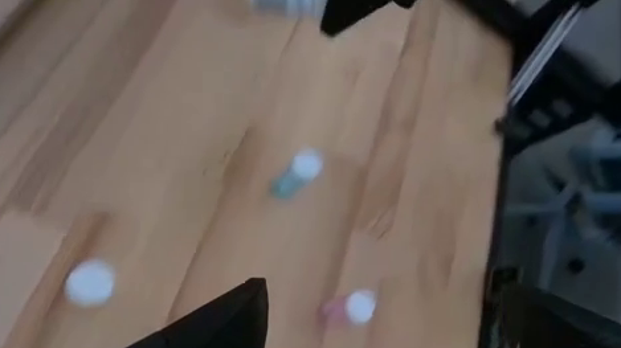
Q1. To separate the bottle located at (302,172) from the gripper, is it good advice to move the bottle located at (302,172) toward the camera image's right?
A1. No

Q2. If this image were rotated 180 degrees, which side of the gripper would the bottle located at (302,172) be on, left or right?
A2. Right

